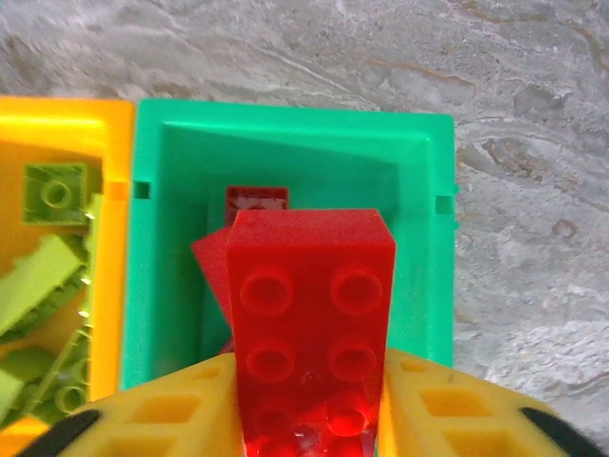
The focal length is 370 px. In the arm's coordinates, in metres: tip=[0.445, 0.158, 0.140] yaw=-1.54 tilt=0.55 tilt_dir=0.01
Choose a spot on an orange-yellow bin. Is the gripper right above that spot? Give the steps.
Orange-yellow bin: pixel (41, 129)
Spot straight below the gripper: (309, 369)
Gap right in the picture ≈ -0.104 m
Gap up in the picture ≈ 0.082 m
Picture right, in the arm's axes = (cos(yaw), sin(yaw)) = (cos(-1.54), sin(-1.54)) = (0.031, -1.000)
Picture up, in the arm's axes = (-sin(yaw), cos(yaw)) = (1.000, 0.031)
Move = gap right × picture right + gap up × picture up = -0.104 × (0.031, -1.000) + 0.082 × (1.000, 0.031) = (0.079, 0.107) m
New position = tip + move = (0.445, 0.158) + (0.079, 0.107) = (0.524, 0.265) m
Length of the move = √(0.079² + 0.107²) = 0.133 m
Lined up (within 0.02 m)? 0.133 ≥ 0.02, so no
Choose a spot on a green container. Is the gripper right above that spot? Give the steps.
Green container: pixel (387, 162)
Spot straight below the gripper: (309, 369)
Gap right in the picture ≈ 0.037 m
Gap up in the picture ≈ 0.071 m
Picture right, in the arm's axes = (cos(yaw), sin(yaw)) = (cos(-1.54), sin(-1.54)) = (0.031, -1.000)
Picture up, in the arm's axes = (-sin(yaw), cos(yaw)) = (1.000, 0.031)
Move = gap right × picture right + gap up × picture up = 0.037 × (0.031, -1.000) + 0.071 × (1.000, 0.031) = (0.072, -0.035) m
New position = tip + move = (0.445, 0.158) + (0.072, -0.035) = (0.517, 0.123) m
Length of the move = √(0.072² + (-0.035)²) = 0.080 m
Lined up (within 0.02 m)? 0.080 ≥ 0.02, so no
